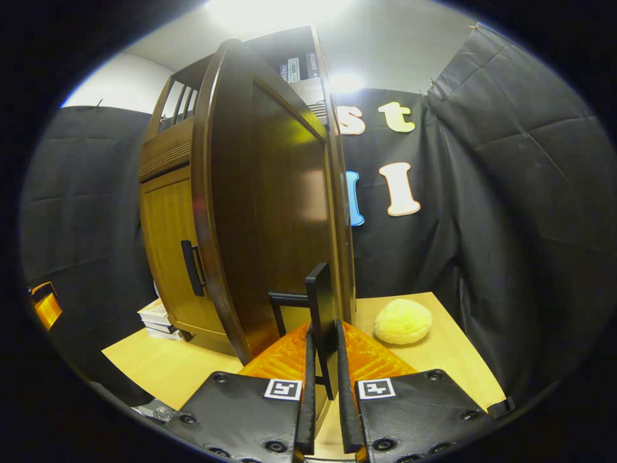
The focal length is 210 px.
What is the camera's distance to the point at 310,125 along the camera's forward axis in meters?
0.231

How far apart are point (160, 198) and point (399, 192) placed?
3.315 feet

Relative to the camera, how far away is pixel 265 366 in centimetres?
8.4

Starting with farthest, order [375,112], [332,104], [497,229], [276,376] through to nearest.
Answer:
1. [375,112]
2. [497,229]
3. [332,104]
4. [276,376]

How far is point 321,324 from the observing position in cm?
11.0

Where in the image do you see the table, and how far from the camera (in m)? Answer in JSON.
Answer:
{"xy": [451, 360], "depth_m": 0.328}

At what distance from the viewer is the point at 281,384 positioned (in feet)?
0.206

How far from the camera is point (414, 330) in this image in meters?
0.443

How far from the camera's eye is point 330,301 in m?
0.126

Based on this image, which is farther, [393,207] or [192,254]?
[393,207]

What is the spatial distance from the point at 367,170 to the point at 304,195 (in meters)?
0.891

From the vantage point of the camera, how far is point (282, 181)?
18.2 centimetres

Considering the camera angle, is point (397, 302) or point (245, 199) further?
point (397, 302)

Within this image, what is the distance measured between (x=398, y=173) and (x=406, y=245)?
1.427 ft

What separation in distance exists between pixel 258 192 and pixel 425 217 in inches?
40.57

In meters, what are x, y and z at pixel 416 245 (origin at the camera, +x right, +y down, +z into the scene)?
(0.567, 0.081, 0.979)

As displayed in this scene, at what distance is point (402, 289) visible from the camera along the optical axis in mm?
1026

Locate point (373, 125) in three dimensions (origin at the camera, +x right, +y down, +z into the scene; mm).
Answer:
(351, -680, 984)
